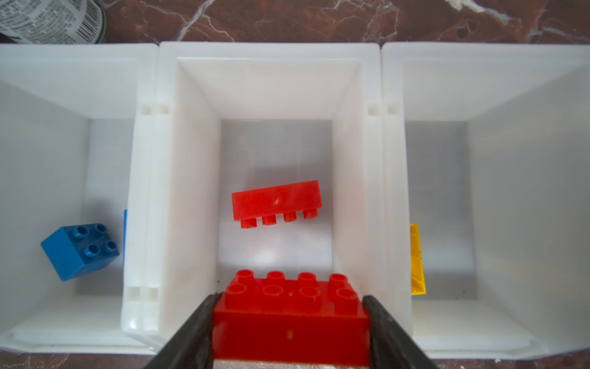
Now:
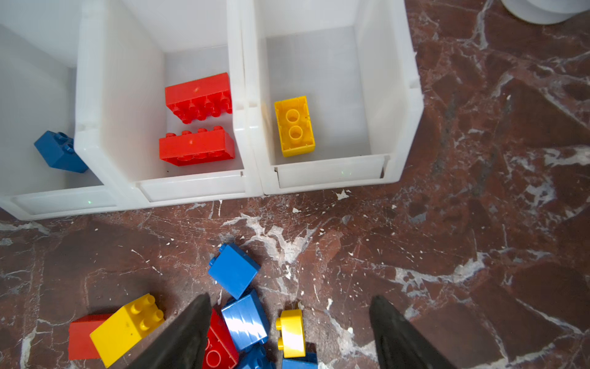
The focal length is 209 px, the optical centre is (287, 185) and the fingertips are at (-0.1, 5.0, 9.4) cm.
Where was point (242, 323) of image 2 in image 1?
out of view
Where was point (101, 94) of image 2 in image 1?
[168, 243]
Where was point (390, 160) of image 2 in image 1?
[539, 347]
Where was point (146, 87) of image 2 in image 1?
[202, 184]
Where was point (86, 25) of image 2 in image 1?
[146, 126]
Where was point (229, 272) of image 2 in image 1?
out of view
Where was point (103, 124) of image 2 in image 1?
[164, 291]
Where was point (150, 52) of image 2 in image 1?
[211, 130]
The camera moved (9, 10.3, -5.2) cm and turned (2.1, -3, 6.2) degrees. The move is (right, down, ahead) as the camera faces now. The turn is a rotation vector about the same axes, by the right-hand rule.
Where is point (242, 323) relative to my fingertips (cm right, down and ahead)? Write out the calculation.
In image 1: out of view, so can't triangulate
Estimated depth ≈ 19.1 cm
Right of the camera ≈ -4.1 cm
Down from the camera ≈ 11.9 cm
From the fingertips = (right, down, depth) − fingertips = (-4.1, 11.9, 19.1) − (-0.1, 5.0, 9.4) = (-4.0, 6.9, 9.7) cm
Is that point where the fingertips would close? no
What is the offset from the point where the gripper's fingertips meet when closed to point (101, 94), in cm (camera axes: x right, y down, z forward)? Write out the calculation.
In image 1: (168, 243)
Lens distortion: small
With the camera's turn undone = (168, 243) rotated by (-2.1, 3, -6.2) degrees = (188, 261)
Parallax in y = 261 − 94 = 167 px
Pixels from centre = 261 − 185 = 76 px
Depth = (focal length × move down − pixels from centre × move ahead) / parallax = (209 × 10.3 − 76 × (-5.2)) / 167 = (2152.7 − (-395.2)) / 167 = 2547.9 / 167 = 15.3 cm
Right of the camera ≈ -13.7 cm
Down from the camera ≈ -6.2 cm
From the fingertips = (right, down, depth) − fingertips = (-13.7, -6.2, 15.3) − (-0.1, 5.0, 9.4) = (-13.6, -11.2, 5.9) cm
Is that point where the fingertips would close? no
